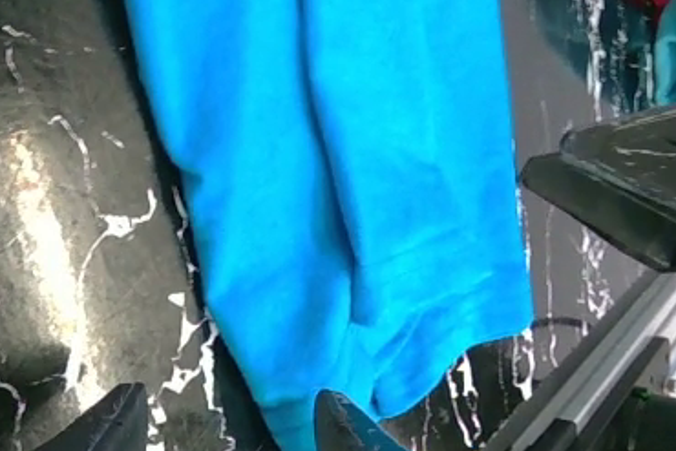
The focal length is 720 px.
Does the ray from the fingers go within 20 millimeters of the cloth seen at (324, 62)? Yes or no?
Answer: no
